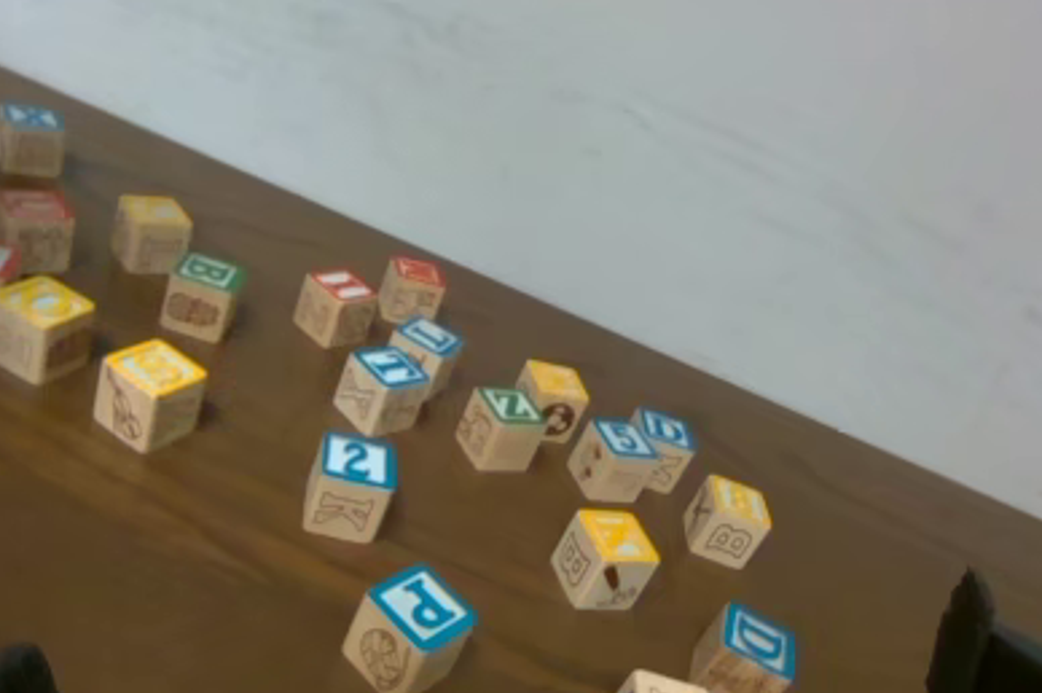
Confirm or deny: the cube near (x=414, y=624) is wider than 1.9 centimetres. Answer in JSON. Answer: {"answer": true}
